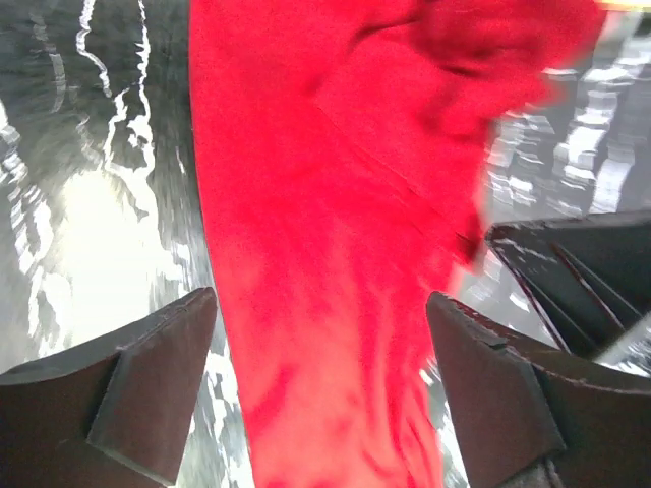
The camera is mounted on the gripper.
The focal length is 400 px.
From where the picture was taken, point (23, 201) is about 206 millimetres away.
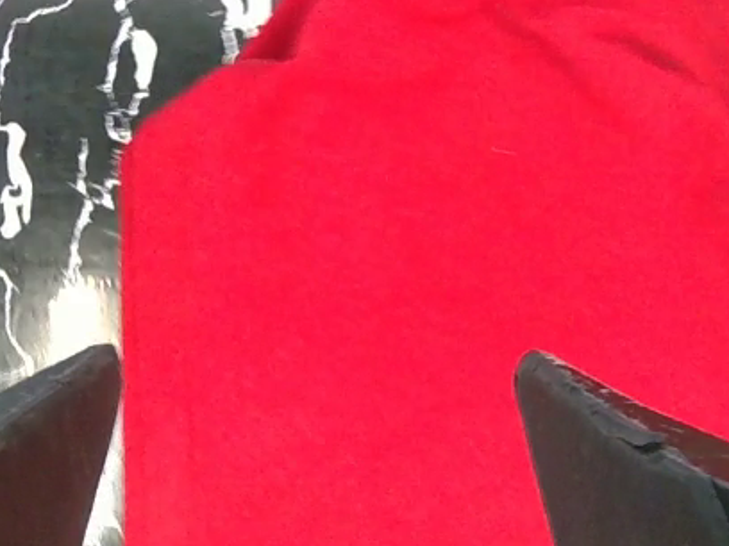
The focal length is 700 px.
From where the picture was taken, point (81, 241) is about 321 millimetres away.
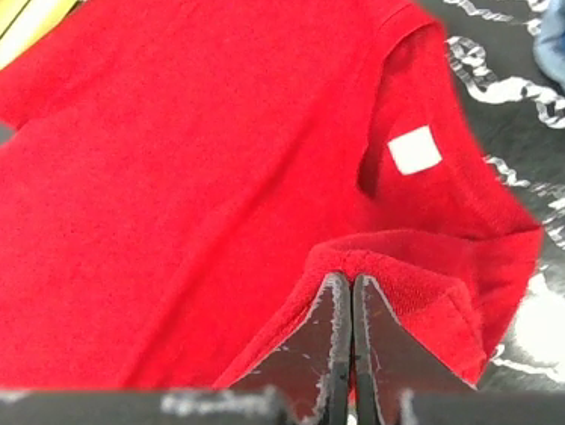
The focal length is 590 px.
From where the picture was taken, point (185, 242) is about 434 millimetres away.
